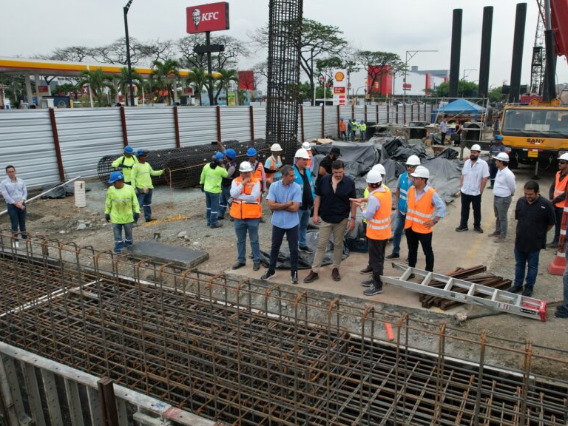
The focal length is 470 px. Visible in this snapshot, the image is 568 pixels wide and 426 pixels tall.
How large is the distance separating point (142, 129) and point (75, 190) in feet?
18.0

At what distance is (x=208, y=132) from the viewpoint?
64.1 feet

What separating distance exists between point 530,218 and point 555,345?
1.67 meters

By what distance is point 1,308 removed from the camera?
17.6ft

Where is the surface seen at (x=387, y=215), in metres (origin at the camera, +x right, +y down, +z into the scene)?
(1.37, 0.03, 6.20)

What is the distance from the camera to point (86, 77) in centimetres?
3185

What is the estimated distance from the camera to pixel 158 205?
12398 mm

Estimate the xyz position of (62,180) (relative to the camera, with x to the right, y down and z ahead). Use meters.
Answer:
(-6.88, -1.02, 14.85)

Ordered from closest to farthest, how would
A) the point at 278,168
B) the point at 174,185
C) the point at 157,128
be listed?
1. the point at 278,168
2. the point at 174,185
3. the point at 157,128

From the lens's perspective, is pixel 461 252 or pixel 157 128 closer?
pixel 461 252

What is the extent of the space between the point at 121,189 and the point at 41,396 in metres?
3.65

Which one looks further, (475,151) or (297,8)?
(297,8)

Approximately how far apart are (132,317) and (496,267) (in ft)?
18.7

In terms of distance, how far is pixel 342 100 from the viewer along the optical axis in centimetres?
3084

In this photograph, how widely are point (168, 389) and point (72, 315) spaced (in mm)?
1739

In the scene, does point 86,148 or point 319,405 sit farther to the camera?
point 86,148

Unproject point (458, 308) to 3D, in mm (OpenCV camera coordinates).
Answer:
(2279, 1243, 6072)

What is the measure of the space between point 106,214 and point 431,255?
210 inches

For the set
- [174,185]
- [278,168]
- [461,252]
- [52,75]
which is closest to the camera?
[461,252]

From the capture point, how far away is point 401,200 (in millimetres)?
7926

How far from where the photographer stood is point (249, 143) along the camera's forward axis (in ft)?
58.4

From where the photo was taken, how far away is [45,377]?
14.4ft

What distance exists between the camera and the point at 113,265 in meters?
4.78
